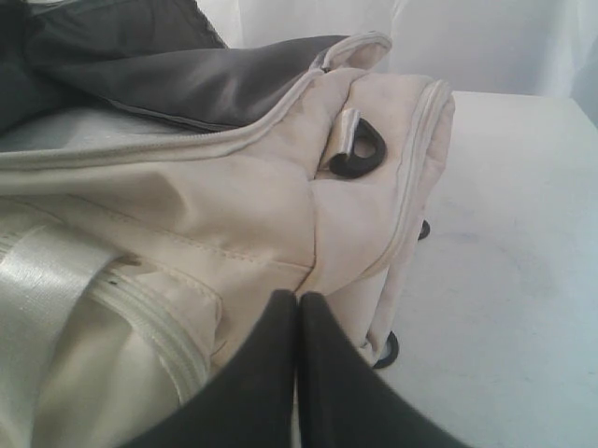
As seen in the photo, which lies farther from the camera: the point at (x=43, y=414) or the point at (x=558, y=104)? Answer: Of the point at (x=43, y=414) and the point at (x=558, y=104), the one farther from the camera is the point at (x=558, y=104).
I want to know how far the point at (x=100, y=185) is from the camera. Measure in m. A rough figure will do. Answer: The camera sees the point at (x=100, y=185) at a depth of 0.18m.
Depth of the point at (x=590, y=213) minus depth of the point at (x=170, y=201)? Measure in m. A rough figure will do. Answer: Relative to the point at (x=170, y=201), the point at (x=590, y=213) is further back by 0.25m.
